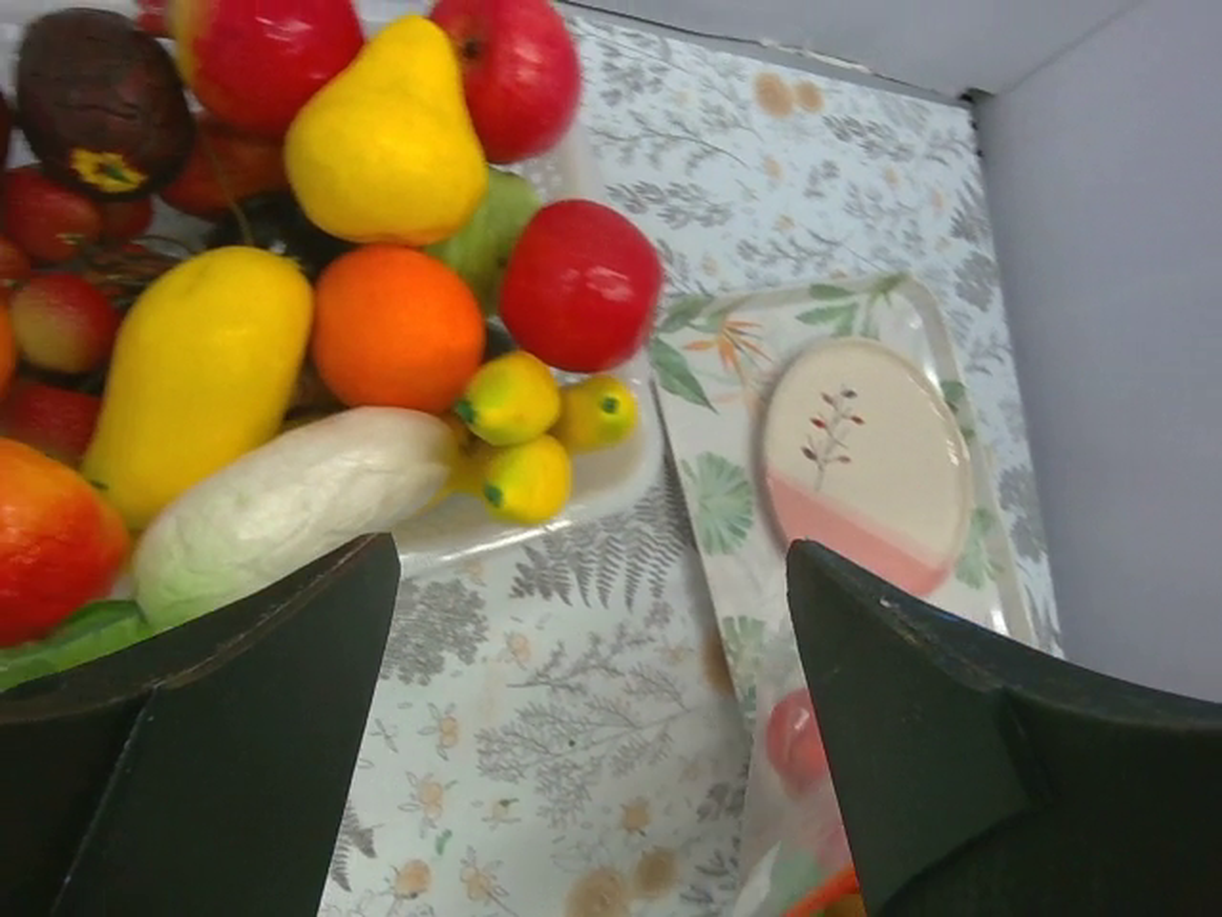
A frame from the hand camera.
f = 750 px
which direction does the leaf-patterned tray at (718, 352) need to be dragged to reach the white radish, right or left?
Left
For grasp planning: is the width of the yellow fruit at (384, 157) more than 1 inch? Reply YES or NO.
YES
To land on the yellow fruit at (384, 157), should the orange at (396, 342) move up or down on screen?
Up
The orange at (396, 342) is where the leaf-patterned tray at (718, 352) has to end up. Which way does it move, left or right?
Left
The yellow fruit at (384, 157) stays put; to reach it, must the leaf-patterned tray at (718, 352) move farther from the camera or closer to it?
Closer
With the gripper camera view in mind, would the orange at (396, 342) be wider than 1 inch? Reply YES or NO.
YES
